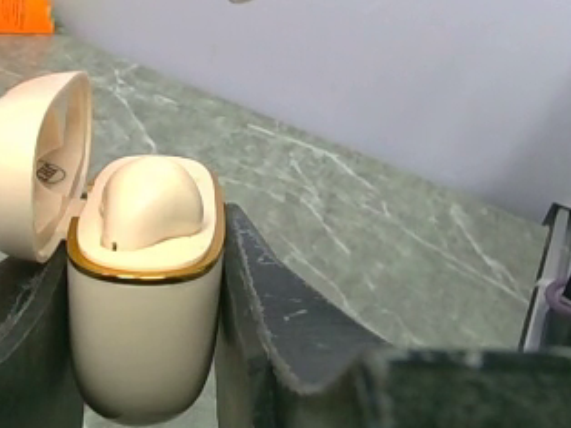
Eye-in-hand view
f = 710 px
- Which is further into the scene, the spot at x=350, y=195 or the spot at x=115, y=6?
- The spot at x=115, y=6.
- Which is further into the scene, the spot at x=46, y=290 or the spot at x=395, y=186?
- The spot at x=395, y=186.
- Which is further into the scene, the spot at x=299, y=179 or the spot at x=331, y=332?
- The spot at x=299, y=179.
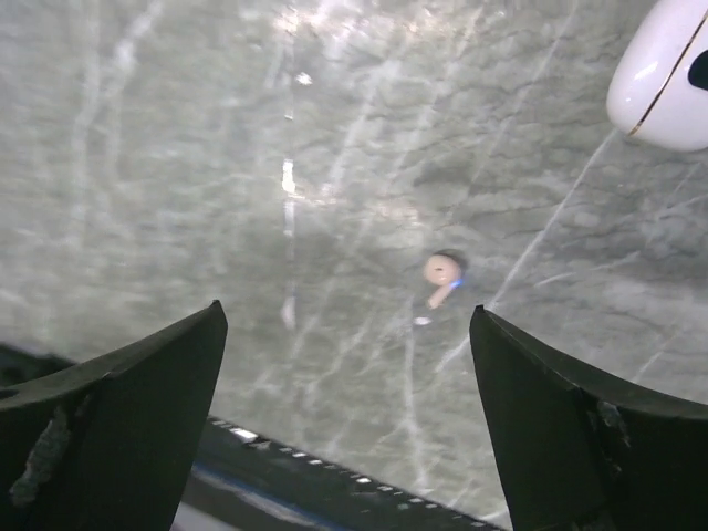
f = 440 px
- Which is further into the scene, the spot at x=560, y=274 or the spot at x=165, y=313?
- The spot at x=165, y=313.
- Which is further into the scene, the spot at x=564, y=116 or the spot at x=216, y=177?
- The spot at x=216, y=177.
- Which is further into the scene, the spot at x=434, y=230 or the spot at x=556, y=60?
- The spot at x=434, y=230.
